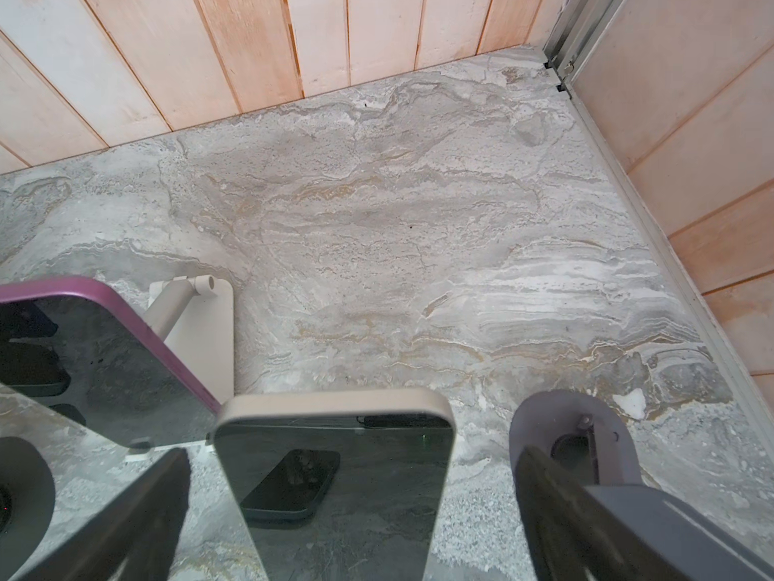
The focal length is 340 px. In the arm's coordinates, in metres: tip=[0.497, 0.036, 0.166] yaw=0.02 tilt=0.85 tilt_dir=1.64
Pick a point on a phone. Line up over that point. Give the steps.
Phone: at (336, 479)
Going straight down, the gripper lands at: (348, 464)
Offset right in the picture ≈ -0.005 m
Offset up in the picture ≈ -0.005 m
Picture right, in the arm's axes = (cos(yaw), sin(yaw)) = (cos(0.02), sin(0.02)) = (1.000, 0.020)
Picture up, in the arm's axes = (-sin(yaw), cos(yaw)) = (-0.020, 1.000)
Move = offset right · picture right + offset up · picture up = -0.005 · (1.000, 0.020) + (-0.005) · (-0.020, 1.000) = (-0.005, -0.005) m
Target = tip + move = (0.497, 0.036) + (-0.005, -0.005) = (0.492, 0.031) m
Distance to move = √((-0.005)² + (-0.005)²) = 0.007 m
Lined up before the move (within 0.02 m)? 0.007 < 0.02, so yes
